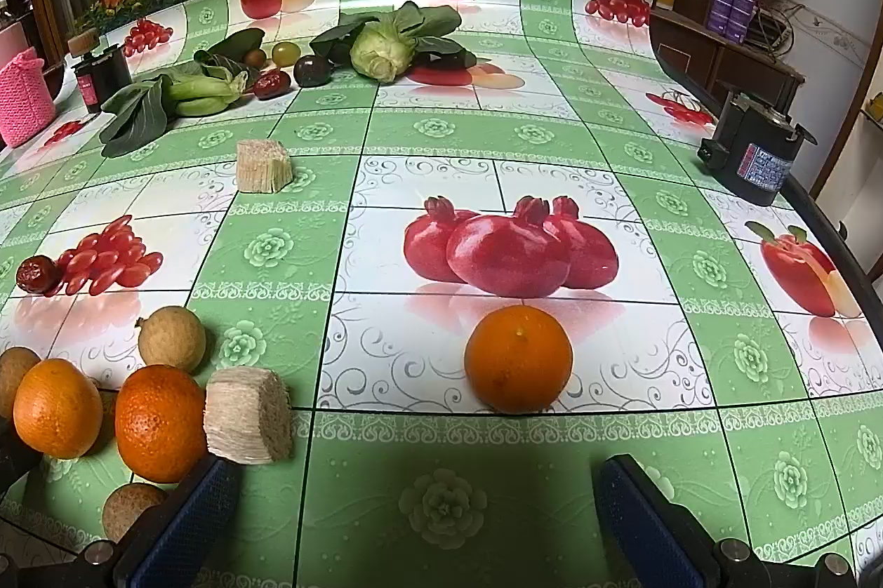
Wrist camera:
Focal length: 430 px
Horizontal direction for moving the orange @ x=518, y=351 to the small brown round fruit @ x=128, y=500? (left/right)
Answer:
left
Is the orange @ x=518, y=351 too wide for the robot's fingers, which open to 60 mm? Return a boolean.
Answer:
False
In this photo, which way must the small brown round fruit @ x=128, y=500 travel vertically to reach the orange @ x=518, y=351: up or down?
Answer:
up
